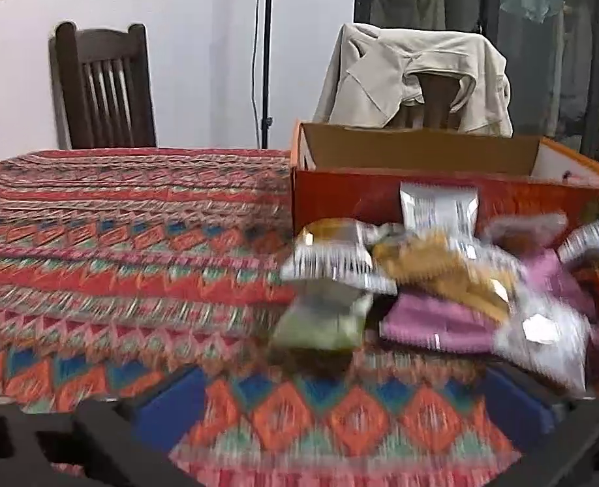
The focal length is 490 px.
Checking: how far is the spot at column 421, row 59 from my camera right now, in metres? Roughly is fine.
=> 1.25 m
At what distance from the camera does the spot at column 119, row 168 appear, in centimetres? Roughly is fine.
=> 64 cm
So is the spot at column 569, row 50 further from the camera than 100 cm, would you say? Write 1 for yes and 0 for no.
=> 1
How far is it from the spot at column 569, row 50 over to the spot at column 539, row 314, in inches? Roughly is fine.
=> 103 in
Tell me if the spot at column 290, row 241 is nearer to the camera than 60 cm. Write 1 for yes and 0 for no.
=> 1
